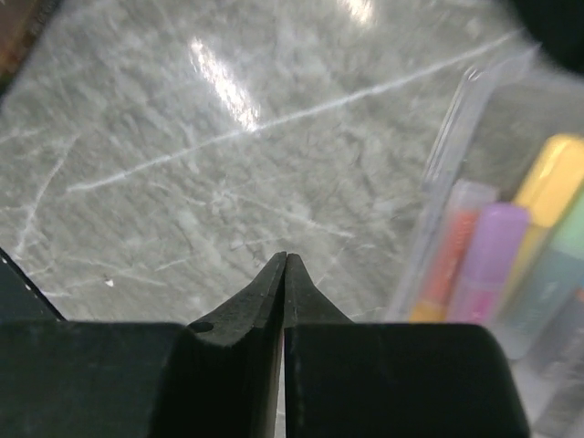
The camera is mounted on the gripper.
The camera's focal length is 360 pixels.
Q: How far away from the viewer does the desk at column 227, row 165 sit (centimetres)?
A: About 24.2 cm from the camera.
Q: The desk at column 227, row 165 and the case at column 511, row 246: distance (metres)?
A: Looks like 0.175 m.
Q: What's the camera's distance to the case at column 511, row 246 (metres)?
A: That's 0.182 m.
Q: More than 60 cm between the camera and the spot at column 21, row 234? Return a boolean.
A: false
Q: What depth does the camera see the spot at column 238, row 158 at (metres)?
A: Roughly 0.239 m.
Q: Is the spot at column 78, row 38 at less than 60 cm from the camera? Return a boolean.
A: true
